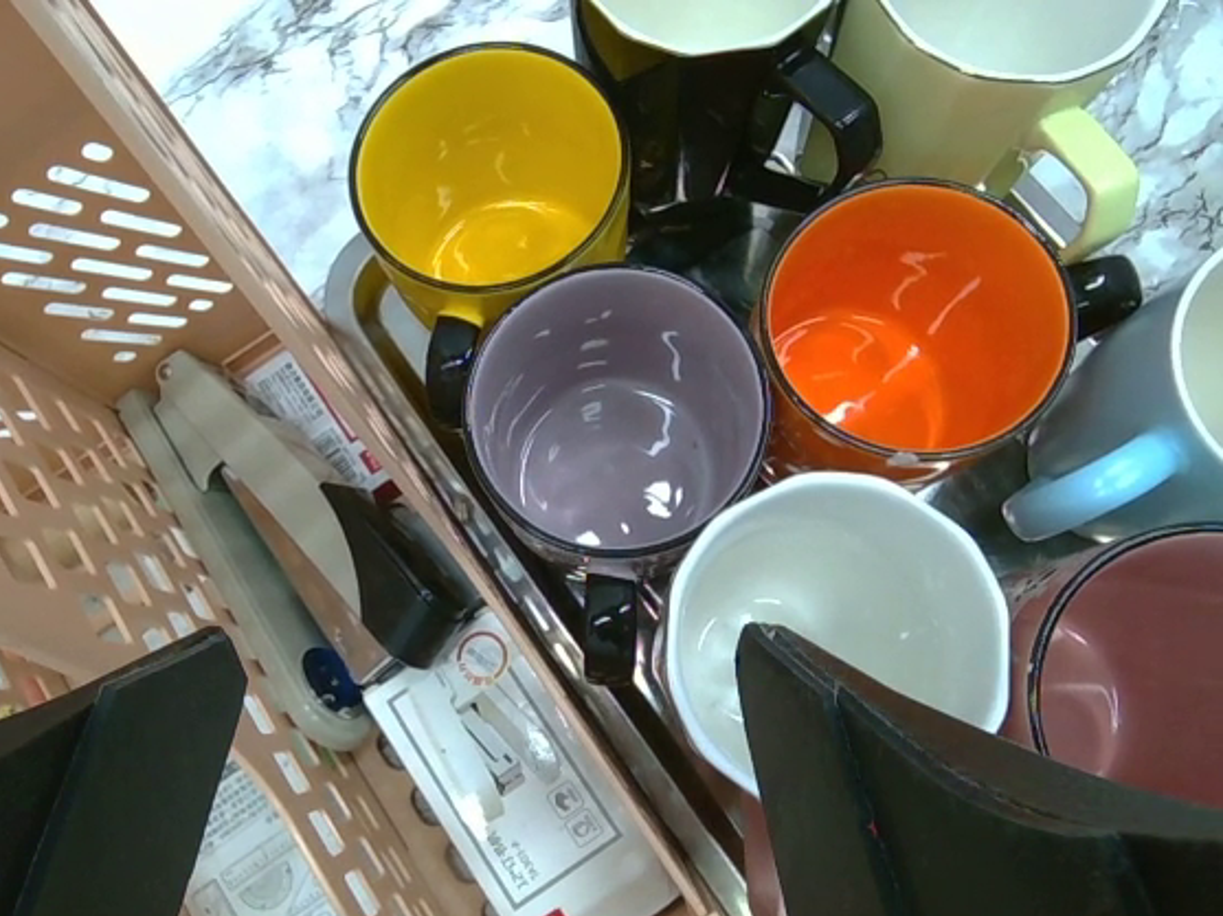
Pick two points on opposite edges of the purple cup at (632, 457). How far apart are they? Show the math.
Actual size ~ 8.3 cm
Edge pixels: (513, 523), (767, 383)
Apparent size = sqrt((767 - 513)**2 + (523 - 383)**2) = 290 px
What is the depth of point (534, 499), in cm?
32.2
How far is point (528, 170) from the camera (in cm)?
32.5
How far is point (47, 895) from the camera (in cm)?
9.0
